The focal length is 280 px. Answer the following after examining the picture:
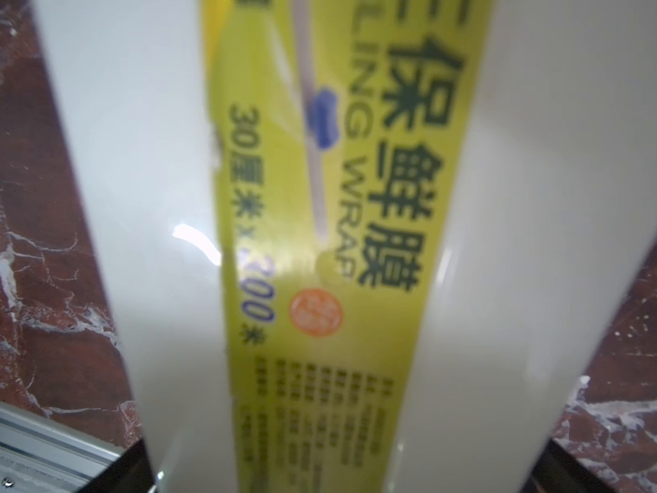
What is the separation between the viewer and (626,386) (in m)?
0.138

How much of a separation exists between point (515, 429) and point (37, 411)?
323mm

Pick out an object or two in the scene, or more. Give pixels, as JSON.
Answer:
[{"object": "lid", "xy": [128, 214]}, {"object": "yellow-green label strip", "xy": [341, 214]}]

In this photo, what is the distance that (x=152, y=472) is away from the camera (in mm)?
70

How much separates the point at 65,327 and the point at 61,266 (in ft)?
0.141

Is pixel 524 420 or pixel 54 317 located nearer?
pixel 524 420

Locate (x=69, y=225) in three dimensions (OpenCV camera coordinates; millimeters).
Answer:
(-142, -11, 161)

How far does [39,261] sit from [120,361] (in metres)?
0.073

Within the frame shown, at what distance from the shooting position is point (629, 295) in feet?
0.402

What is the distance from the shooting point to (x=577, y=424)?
150 mm

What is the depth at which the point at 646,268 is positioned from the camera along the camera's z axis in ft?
0.385

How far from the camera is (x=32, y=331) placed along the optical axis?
0.636 ft

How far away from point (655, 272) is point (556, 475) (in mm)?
118

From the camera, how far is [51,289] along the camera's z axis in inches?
7.04

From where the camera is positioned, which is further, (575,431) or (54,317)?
(54,317)

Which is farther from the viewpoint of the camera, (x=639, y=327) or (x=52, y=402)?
(x=52, y=402)

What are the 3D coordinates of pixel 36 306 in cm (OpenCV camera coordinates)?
(-18.5, 3.5, 18.6)

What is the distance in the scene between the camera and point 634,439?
0.483 ft
